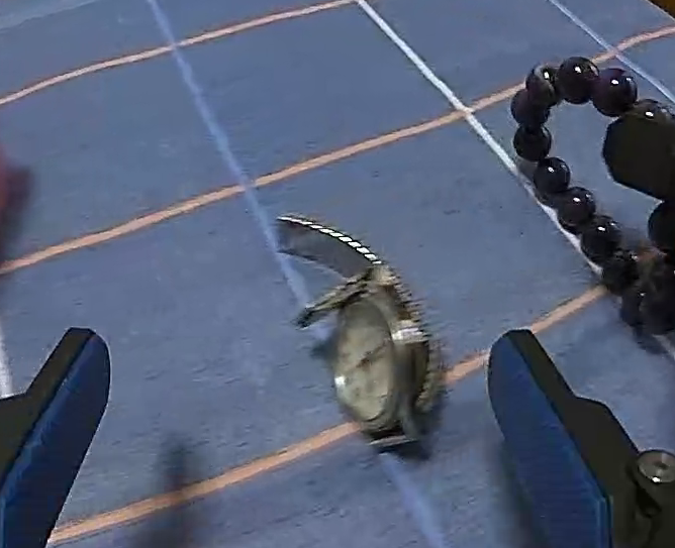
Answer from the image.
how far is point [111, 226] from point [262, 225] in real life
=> 2.0 inches
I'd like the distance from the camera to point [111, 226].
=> 7.6 inches
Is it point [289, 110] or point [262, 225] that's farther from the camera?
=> point [289, 110]
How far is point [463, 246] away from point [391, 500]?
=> 3.3 inches
